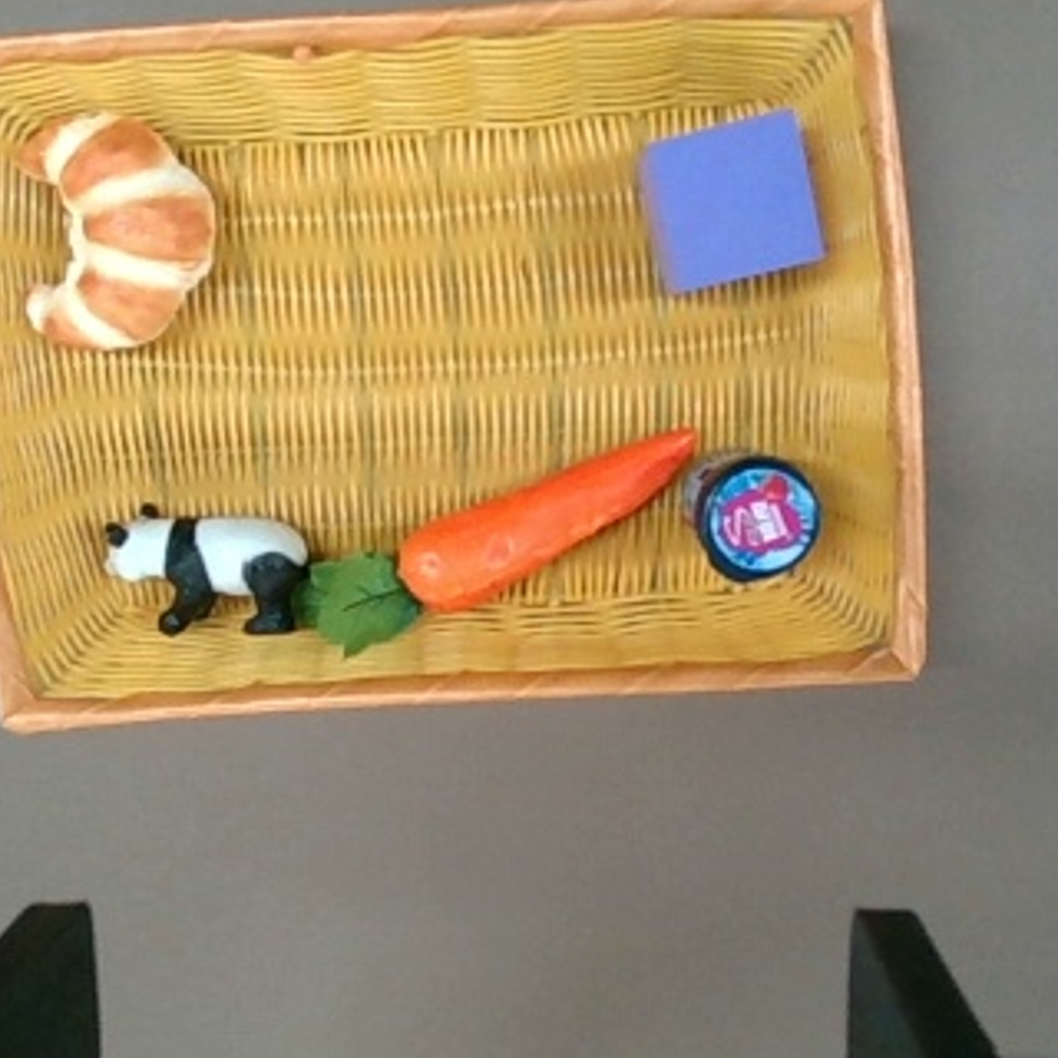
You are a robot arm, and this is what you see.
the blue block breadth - 2.6 inches.
